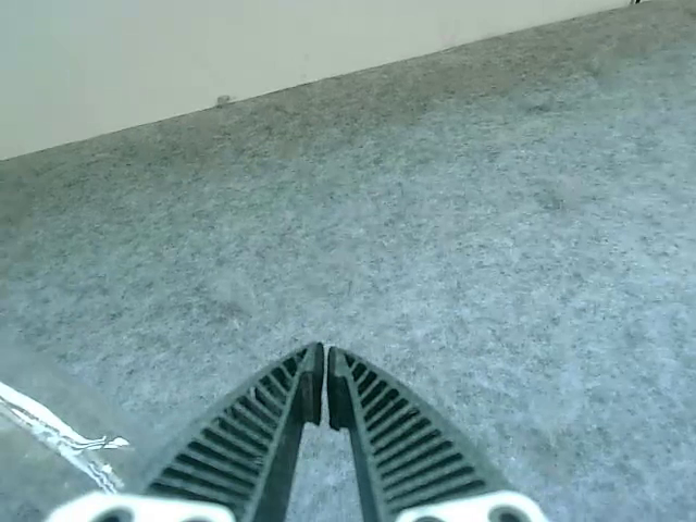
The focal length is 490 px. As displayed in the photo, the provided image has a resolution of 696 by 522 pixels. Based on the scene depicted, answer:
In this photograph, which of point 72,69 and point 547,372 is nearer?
point 547,372

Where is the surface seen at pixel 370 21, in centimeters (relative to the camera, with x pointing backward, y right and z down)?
(-40.0, 0.8, -19.5)

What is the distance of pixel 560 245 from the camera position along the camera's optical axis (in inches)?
9.99

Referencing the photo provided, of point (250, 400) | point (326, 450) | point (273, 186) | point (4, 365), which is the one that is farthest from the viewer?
point (273, 186)

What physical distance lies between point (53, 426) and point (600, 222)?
0.930ft

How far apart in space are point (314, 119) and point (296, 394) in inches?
11.78

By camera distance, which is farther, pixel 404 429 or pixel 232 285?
pixel 232 285

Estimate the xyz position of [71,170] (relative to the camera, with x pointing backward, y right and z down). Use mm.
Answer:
(-369, -217, -68)

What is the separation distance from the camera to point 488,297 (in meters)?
0.236

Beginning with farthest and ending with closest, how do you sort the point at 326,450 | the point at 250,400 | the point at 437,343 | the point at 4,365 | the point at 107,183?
1. the point at 107,183
2. the point at 4,365
3. the point at 437,343
4. the point at 326,450
5. the point at 250,400

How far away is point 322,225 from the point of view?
0.288m

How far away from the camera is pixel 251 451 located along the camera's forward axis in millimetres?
90

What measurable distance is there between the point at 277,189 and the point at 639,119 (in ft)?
0.792

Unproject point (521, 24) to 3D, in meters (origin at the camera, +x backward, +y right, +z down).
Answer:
(-0.438, 0.143, -0.211)

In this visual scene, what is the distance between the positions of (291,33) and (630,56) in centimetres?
26.5

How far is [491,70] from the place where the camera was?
1.294 feet

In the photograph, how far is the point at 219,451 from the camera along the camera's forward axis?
0.088 meters

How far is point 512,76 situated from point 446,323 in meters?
0.244

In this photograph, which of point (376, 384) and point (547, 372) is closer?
point (376, 384)

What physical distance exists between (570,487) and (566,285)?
95mm

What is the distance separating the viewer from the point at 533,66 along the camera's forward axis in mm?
390

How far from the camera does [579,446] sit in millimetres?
182

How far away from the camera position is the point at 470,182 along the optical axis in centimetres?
29.9
